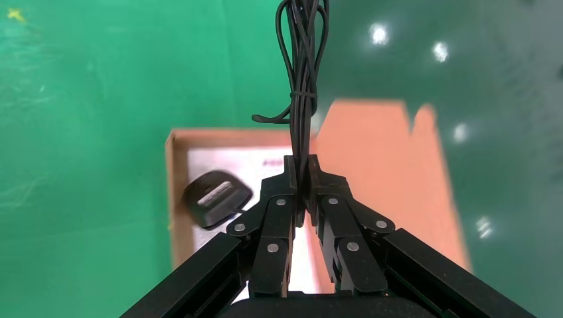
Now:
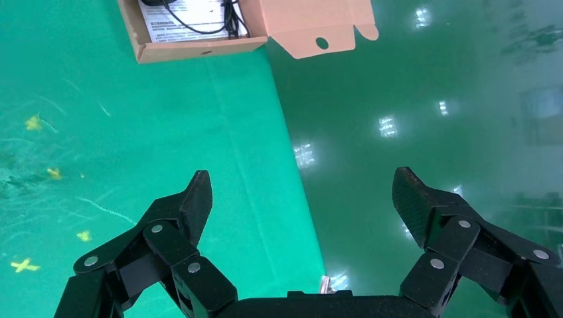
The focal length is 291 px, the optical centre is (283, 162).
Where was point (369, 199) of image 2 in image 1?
out of view
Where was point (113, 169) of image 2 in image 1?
out of view
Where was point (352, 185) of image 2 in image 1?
out of view
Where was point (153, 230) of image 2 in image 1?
on the gripper
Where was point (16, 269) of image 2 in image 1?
out of view
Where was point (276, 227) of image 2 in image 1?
out of view
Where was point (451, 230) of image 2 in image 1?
on the gripper
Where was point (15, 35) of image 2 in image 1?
out of view
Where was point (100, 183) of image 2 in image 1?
out of view
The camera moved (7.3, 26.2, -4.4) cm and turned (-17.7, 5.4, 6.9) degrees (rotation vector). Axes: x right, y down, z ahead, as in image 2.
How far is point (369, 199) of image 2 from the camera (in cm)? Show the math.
Match in image 1: out of view, so can't triangulate
Estimated depth ≈ 60.2 cm
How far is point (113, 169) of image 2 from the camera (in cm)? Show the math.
Match in image 1: out of view, so can't triangulate
Estimated depth ≈ 35.5 cm
